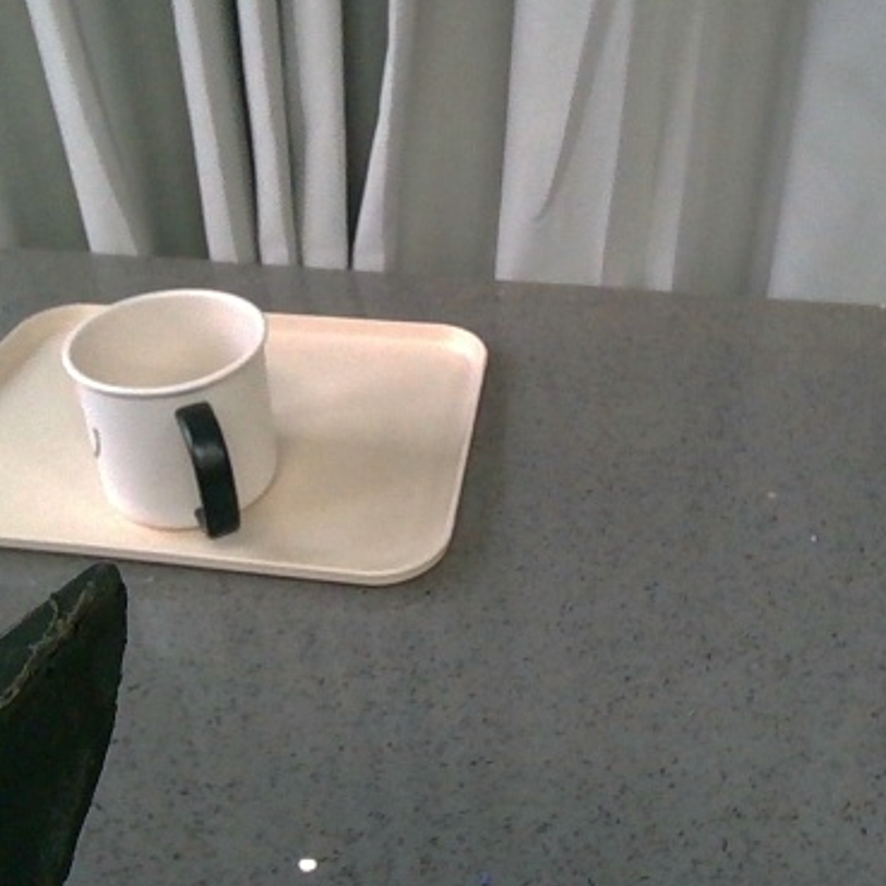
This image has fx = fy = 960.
The range from the camera to the mug is 429 mm.
The span of the mug along its longest direction is 119 mm.
The real width of the mug is roughly 83 mm.
